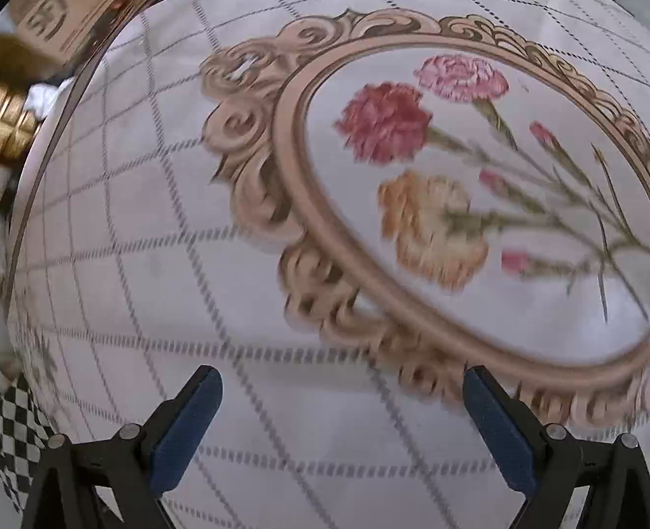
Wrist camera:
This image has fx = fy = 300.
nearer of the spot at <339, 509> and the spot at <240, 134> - the spot at <339, 509>
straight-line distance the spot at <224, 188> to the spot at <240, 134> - 3.3 cm
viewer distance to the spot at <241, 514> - 12.9 cm
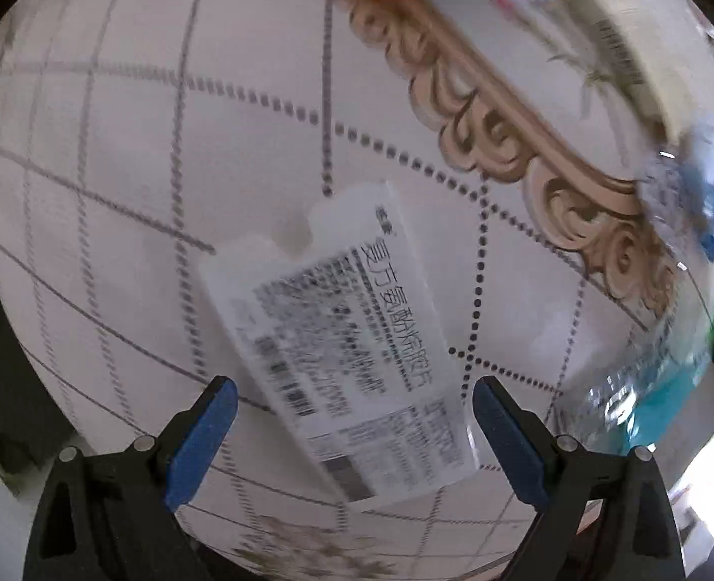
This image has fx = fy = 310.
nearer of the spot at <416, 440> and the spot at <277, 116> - the spot at <277, 116>
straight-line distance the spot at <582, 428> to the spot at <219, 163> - 25.8 cm
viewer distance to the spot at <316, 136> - 10.4 cm
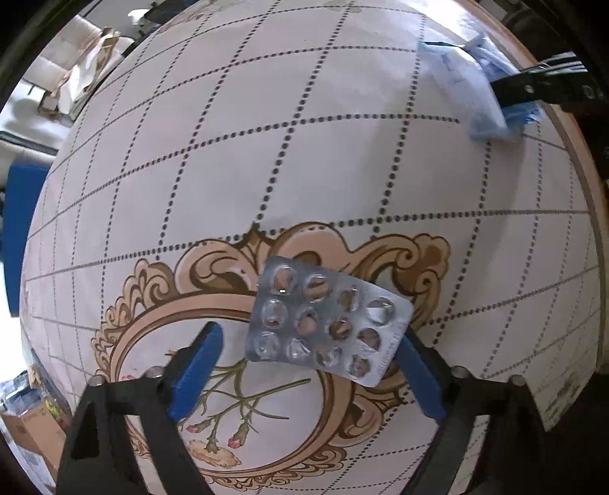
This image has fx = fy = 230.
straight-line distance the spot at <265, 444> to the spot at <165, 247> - 18.4 cm
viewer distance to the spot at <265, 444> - 15.4 cm
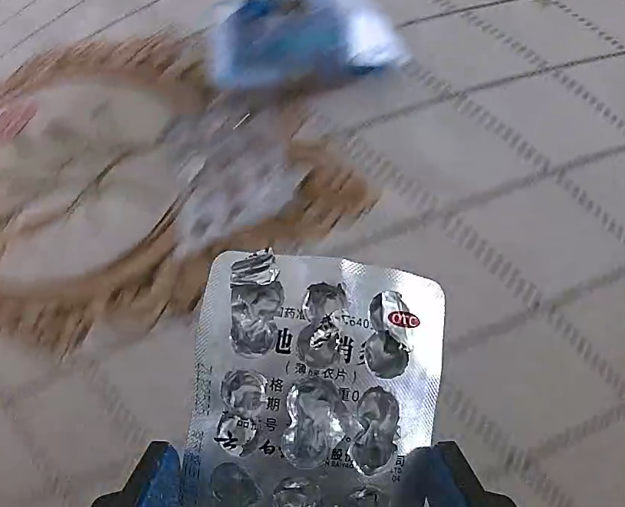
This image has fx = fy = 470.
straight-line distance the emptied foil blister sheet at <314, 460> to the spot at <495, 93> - 21.2 cm
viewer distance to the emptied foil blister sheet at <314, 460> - 10.4 cm
